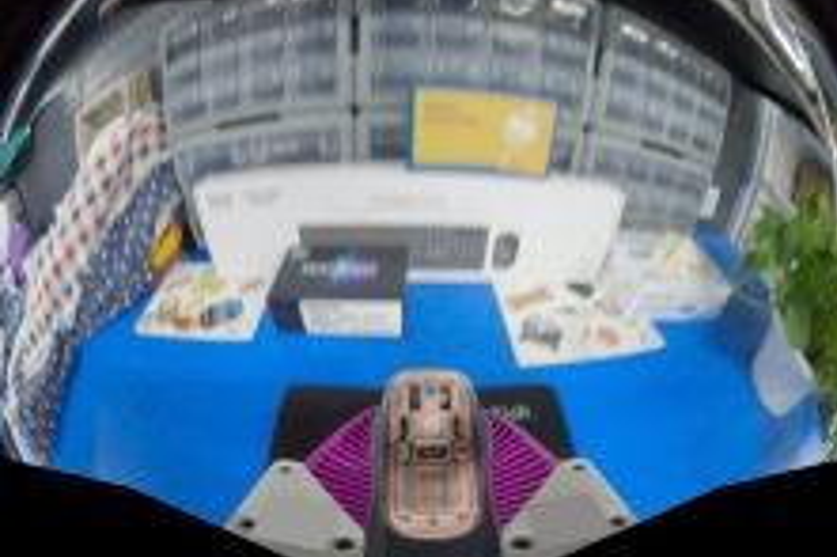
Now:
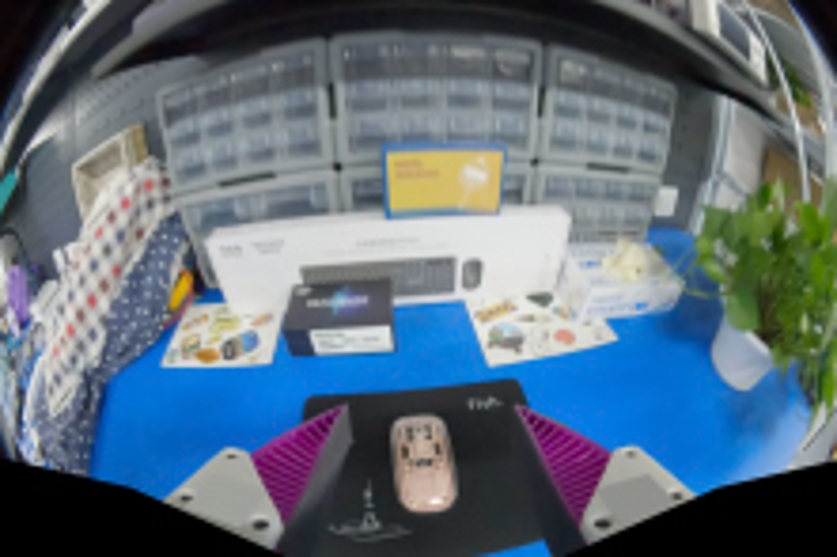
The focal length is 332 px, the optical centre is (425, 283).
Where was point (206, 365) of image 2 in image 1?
[180, 334]
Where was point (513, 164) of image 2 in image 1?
[562, 127]
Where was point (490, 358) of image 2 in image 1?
[521, 355]
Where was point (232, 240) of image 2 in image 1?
[223, 188]
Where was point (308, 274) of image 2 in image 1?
[307, 234]
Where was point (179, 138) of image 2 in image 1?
[180, 76]
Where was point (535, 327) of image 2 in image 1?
[575, 322]
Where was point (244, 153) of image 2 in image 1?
[248, 91]
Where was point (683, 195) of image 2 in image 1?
[724, 197]
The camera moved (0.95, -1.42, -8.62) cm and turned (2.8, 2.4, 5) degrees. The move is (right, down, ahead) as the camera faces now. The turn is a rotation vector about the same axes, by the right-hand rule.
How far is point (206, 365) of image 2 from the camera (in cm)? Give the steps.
Same point in image 1: (180, 334)
Lens distortion: too large to triangulate
Depth by eye ≈ 39.8 cm
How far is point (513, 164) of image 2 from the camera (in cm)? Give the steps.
Same point in image 1: (562, 127)
Lens distortion: too large to triangulate
Depth by eye ≈ 46.1 cm
